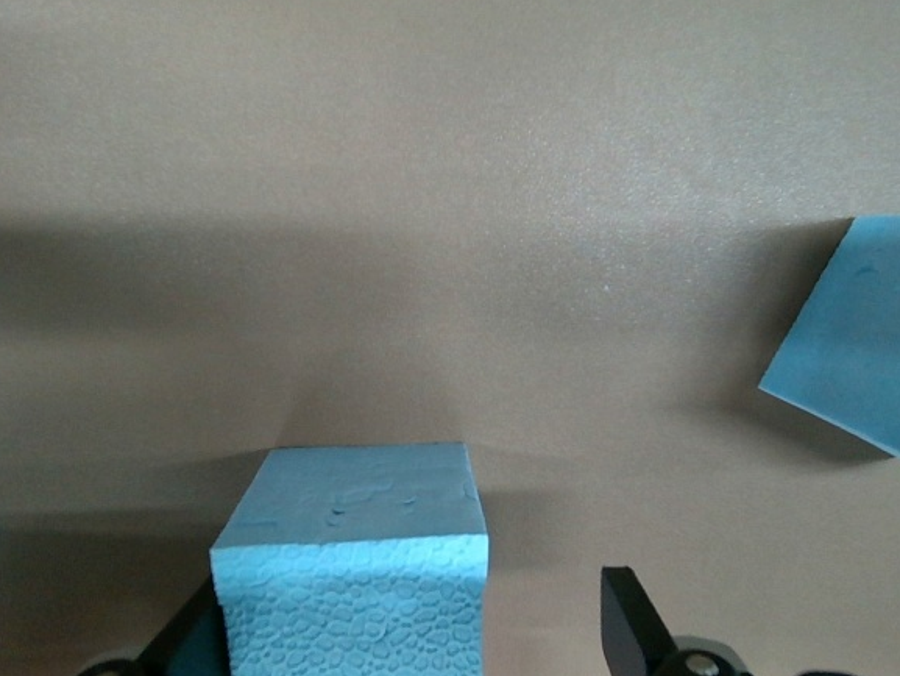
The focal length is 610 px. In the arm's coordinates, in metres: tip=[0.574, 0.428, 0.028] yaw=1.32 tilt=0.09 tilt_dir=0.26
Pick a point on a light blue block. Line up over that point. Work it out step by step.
Light blue block: at (351, 553)
Where the gripper would land: (423, 579)
Gap right in the picture ≈ -0.015 m
Gap up in the picture ≈ 0.025 m
Picture right, in the arm's axes = (cos(yaw), sin(yaw)) = (cos(1.32), sin(1.32)) = (0.248, 0.969)
Picture up, in the arm's axes = (-sin(yaw), cos(yaw)) = (-0.969, 0.248)
Move = gap right * picture right + gap up * picture up = -0.015 * (0.248, 0.969) + 0.025 * (-0.969, 0.248) = (-0.028, -0.008) m
New position = tip + move = (0.574, 0.428) + (-0.028, -0.008) = (0.546, 0.420) m
Length of the move = sqrt((-0.028)^2 + (-0.008)^2) = 0.029 m
Already lined up (within 0.02 m)? 0.029 >= 0.02, so no
